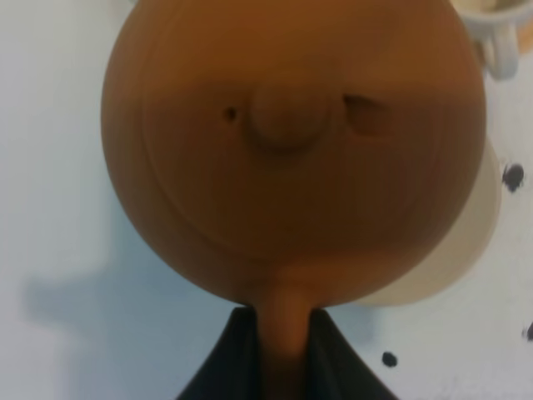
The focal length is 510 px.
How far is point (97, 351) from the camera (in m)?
0.312
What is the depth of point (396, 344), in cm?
25.9
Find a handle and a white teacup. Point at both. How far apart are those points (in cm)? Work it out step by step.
Handle: at (500, 47), depth: about 22.4 cm
White teacup: at (491, 21), depth: about 21.7 cm
Difference in the image plane: about 1.2 cm
Depth difference = 22.4 - 21.7 = 0.7 cm
Total distance = sqrt(difference in the image plane^2 + depth difference^2) = sqrt(1.2^2 + 0.7^2) = 1.4 cm
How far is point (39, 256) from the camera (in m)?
0.315
